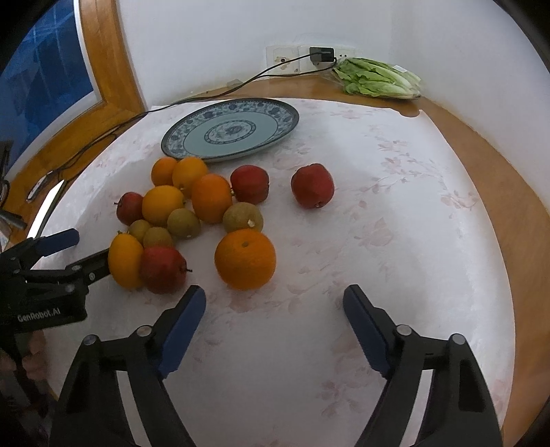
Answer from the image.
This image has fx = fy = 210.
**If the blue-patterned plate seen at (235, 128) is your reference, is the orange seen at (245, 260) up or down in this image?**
Down.

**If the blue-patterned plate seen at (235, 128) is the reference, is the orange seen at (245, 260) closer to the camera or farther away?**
Closer.

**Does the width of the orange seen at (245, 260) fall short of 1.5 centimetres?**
No.

